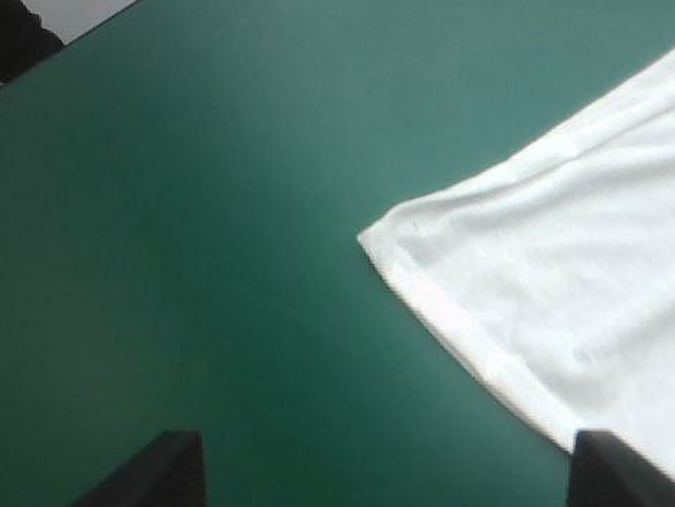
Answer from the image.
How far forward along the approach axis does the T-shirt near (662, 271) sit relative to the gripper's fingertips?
26.3 cm
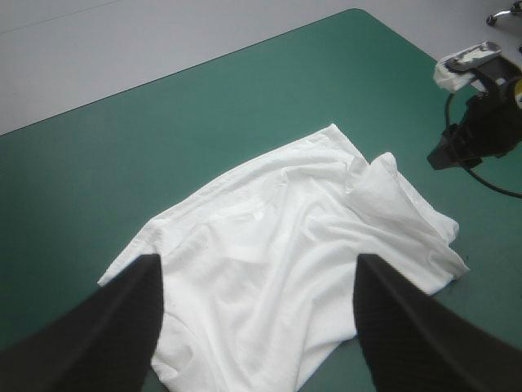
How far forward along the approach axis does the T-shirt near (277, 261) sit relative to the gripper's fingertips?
36.8 cm
